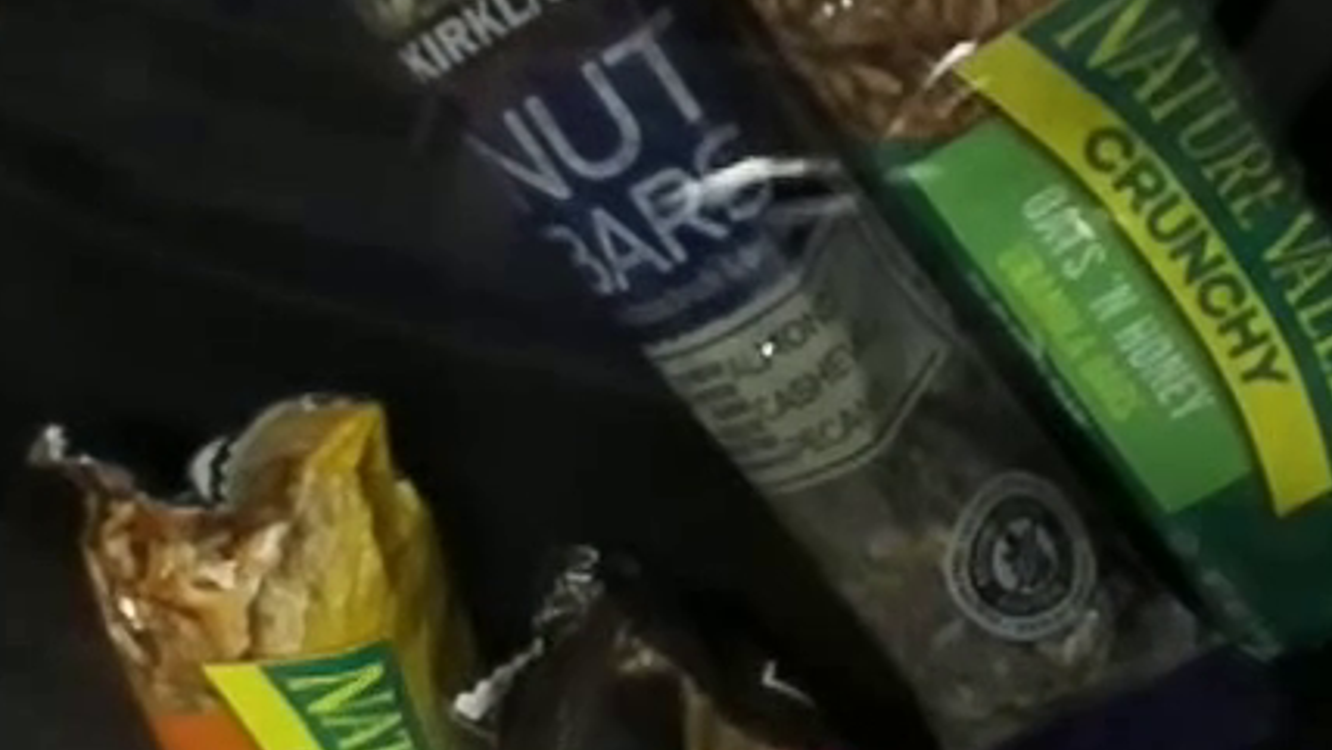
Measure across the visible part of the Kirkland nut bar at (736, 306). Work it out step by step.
Real size ≈ 3.0 cm
Opposite edges: (660, 368), (861, 206)
Size in pixels = sqrt((861 - 660)^2 + (368 - 206)^2) = 258 px
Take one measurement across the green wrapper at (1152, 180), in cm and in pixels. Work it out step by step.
Real size ≈ 3.6 cm
Opposite edges: (983, 304), (1252, 109)
Size in pixels = sqrt((1252 - 983)^2 + (304 - 109)^2) = 332 px
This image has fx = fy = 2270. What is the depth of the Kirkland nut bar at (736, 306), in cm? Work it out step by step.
Distance from the camera = focal length * real size / size in pixels = 2270 * 3.0 / 258 = 26.4 cm
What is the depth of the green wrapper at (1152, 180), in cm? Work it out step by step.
Distance from the camera = focal length * real size / size in pixels = 2270 * 3.6 / 332 = 24.6 cm
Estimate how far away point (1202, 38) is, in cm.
23.9
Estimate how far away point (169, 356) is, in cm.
28.9
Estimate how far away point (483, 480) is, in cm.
29.6
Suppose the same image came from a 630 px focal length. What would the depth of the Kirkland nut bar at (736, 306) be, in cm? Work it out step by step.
Distance from the camera = focal length * real size / size in pixels = 630 * 3.0 / 258 = 7.3 cm
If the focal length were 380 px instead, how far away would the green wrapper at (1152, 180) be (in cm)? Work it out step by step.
Distance from the camera = focal length * real size / size in pixels = 380 * 3.6 / 332 = 4.1 cm
